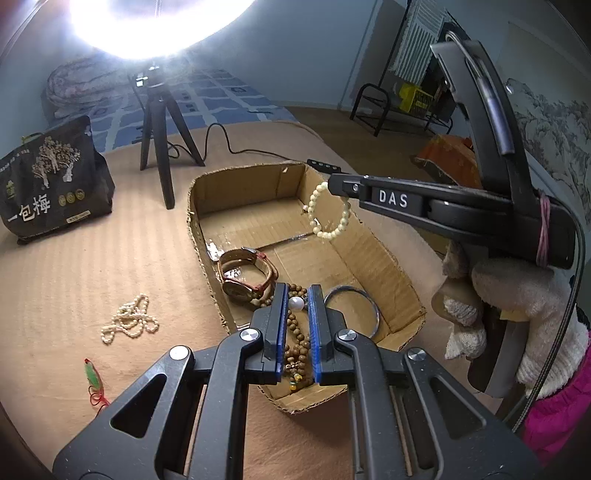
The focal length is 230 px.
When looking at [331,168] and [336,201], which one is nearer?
[336,201]

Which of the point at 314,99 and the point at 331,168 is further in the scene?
the point at 314,99

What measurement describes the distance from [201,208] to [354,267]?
211 mm

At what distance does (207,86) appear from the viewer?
793mm

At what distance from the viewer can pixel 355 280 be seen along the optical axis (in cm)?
27.3

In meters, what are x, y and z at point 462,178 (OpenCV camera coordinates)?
(1.114, -0.363, 1.198)

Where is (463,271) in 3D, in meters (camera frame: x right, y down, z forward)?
(0.088, 0.020, 0.094)

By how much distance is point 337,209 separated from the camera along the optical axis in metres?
0.289

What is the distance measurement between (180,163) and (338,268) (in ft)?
1.083

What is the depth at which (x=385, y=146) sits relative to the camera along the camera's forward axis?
155.1 centimetres

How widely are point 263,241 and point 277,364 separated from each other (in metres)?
0.216

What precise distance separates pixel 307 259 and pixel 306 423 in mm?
191

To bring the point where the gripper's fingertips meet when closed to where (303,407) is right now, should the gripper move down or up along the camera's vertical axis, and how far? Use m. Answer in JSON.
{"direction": "down", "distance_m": 0.083}

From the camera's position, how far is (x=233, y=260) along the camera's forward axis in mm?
255

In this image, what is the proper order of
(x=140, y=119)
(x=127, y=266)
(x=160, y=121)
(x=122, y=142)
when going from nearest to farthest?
(x=127, y=266)
(x=160, y=121)
(x=122, y=142)
(x=140, y=119)

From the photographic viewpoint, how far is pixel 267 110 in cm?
66.0

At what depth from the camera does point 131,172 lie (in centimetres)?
32.8

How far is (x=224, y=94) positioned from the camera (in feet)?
2.428

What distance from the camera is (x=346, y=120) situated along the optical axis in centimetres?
177.1

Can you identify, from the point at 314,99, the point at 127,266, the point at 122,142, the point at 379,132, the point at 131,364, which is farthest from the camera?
the point at 314,99

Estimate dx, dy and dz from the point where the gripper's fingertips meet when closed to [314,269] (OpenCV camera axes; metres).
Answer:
(0.023, 0.010, 0.142)

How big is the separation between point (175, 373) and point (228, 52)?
67.20 inches

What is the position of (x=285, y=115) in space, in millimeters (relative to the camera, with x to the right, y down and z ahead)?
(-33, -368, 648)

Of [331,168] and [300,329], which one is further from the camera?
[331,168]

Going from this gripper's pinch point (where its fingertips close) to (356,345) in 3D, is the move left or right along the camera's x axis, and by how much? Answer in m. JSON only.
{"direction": "right", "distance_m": 0.022}

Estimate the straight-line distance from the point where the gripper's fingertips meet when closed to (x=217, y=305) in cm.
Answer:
6.9

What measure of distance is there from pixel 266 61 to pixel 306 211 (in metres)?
1.583
